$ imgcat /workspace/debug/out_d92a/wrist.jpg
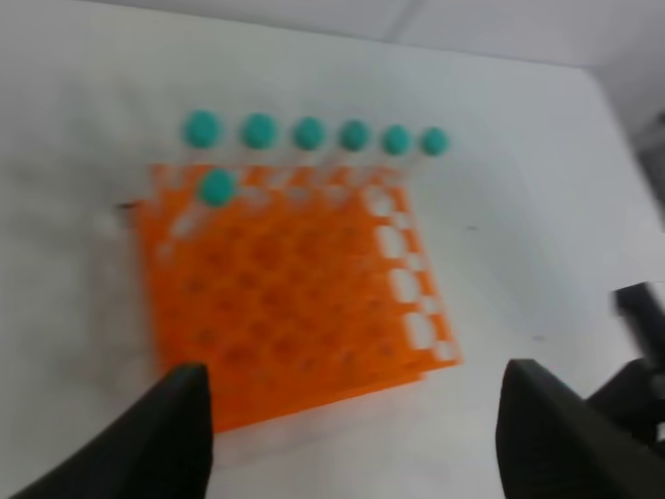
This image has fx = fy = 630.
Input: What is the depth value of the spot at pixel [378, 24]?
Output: 0.644 m.
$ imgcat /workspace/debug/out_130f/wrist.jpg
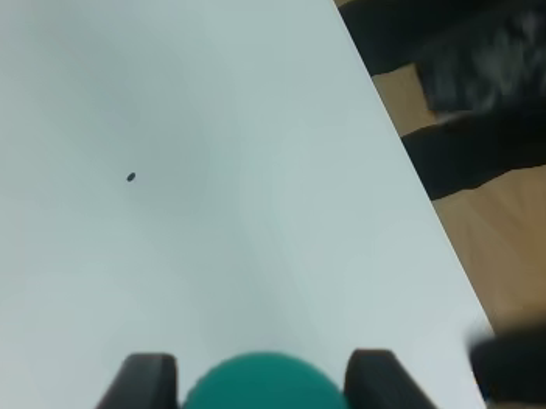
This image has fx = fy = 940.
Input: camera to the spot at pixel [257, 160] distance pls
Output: 0.549 m.
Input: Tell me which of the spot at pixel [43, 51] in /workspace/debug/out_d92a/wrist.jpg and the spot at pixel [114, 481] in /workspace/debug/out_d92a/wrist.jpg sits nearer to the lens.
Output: The spot at pixel [114, 481] in /workspace/debug/out_d92a/wrist.jpg.
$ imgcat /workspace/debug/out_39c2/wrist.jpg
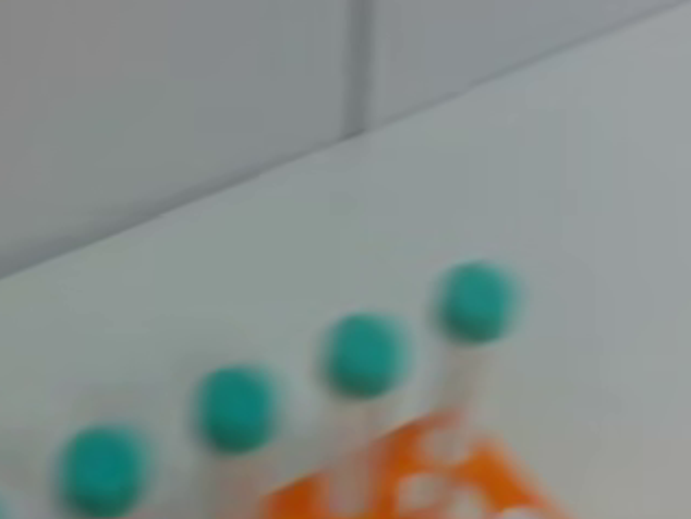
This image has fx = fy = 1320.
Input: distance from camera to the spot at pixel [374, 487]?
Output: 0.391 m.
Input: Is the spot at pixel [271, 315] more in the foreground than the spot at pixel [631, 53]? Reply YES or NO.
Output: YES.
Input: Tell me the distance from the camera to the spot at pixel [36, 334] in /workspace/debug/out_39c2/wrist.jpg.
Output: 0.473 m.
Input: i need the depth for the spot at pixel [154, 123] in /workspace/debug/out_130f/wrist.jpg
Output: 0.483 m.
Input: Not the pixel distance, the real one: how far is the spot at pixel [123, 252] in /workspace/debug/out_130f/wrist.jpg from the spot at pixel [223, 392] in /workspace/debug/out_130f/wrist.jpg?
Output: 0.329 m.
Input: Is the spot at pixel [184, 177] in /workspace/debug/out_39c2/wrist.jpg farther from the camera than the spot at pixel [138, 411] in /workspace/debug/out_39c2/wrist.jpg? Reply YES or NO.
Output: YES.
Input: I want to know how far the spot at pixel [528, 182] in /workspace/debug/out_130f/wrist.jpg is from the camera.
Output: 2.991 m.
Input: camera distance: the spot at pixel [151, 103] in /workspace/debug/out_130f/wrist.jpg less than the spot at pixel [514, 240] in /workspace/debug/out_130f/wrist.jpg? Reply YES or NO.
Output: YES.
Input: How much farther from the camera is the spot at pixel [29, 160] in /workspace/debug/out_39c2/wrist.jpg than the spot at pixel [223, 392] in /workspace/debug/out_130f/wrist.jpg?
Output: 0.389 m.
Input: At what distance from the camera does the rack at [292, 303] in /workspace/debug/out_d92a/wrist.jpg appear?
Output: 0.439 m.
